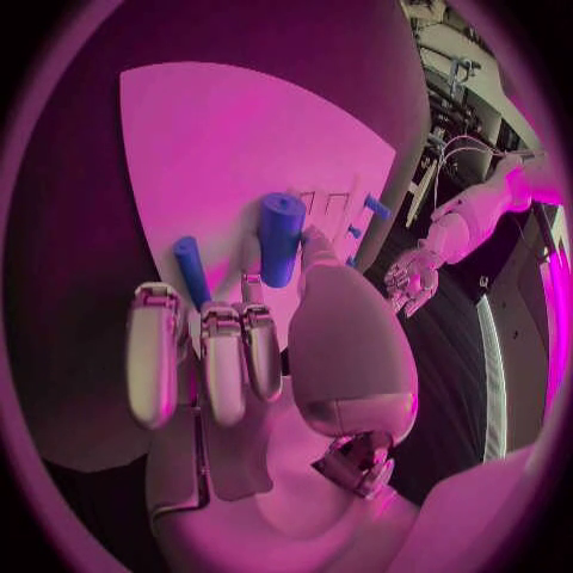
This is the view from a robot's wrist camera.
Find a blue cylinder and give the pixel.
(x=282, y=235)

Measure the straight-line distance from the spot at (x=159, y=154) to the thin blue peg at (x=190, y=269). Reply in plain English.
The 3D distance between the spot at (x=159, y=154) and the thin blue peg at (x=190, y=269) comes to 6 cm.

